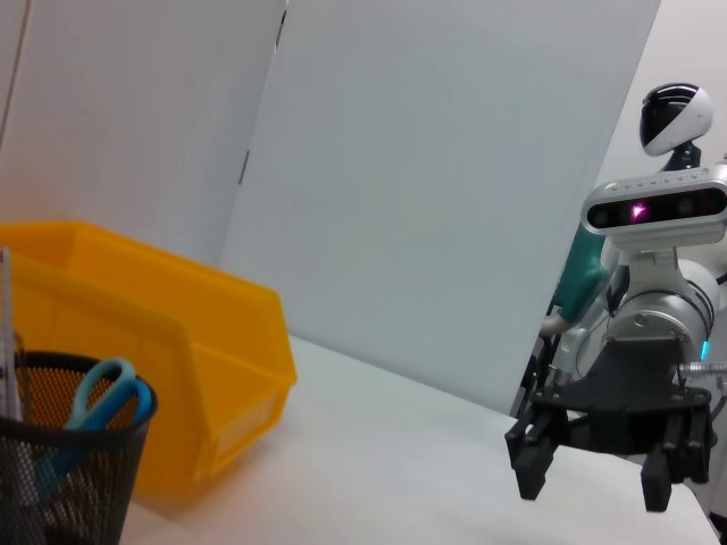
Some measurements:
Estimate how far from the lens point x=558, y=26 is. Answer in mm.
751 millimeters
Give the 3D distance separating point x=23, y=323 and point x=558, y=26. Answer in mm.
607 millimeters
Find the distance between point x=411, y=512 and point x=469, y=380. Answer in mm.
327 millimeters
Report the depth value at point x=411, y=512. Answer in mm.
509 millimeters
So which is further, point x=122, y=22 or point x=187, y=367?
point x=122, y=22
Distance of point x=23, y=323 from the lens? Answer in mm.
434 millimeters
